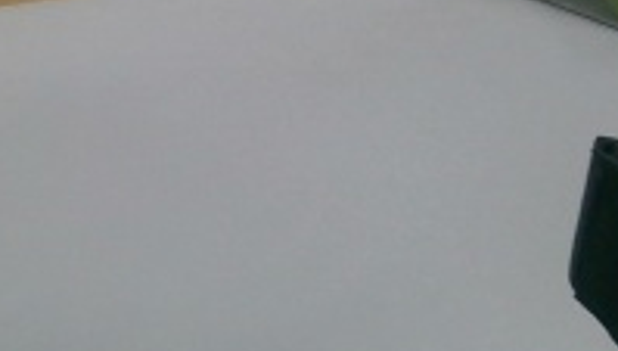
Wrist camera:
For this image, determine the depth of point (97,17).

Looking through the camera, point (97,17) is about 41.5 cm away.

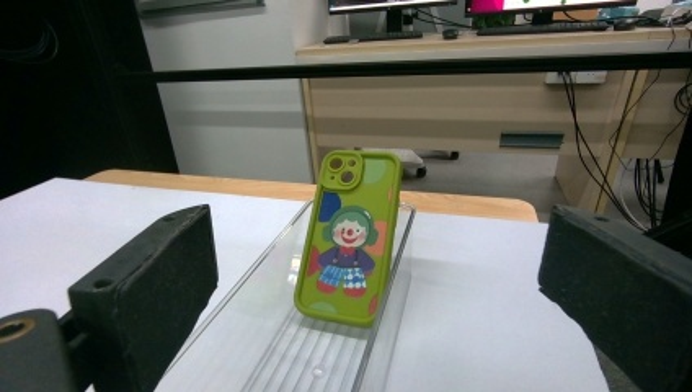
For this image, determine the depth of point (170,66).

Looking through the camera, point (170,66) is about 165.1 cm away.

